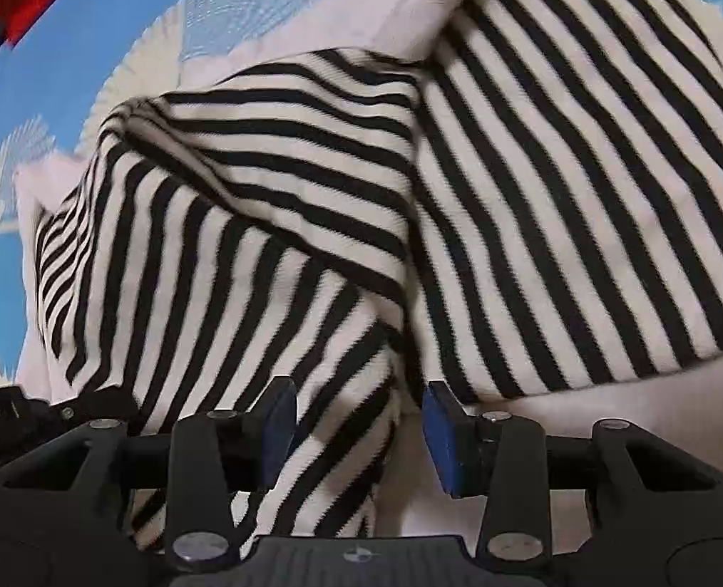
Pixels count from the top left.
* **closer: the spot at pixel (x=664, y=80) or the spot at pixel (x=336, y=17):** The spot at pixel (x=664, y=80).
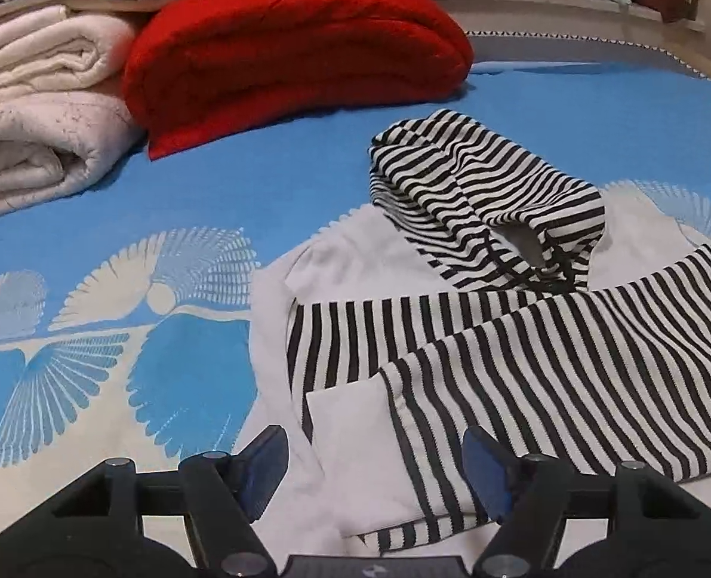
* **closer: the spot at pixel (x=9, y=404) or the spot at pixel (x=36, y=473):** The spot at pixel (x=36, y=473).
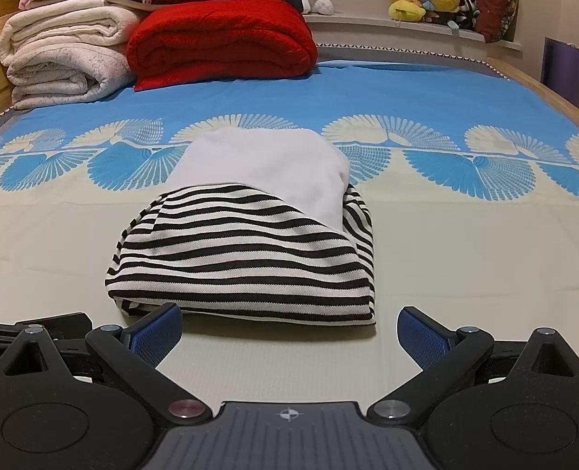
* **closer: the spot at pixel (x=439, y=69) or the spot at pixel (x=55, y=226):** The spot at pixel (x=55, y=226).
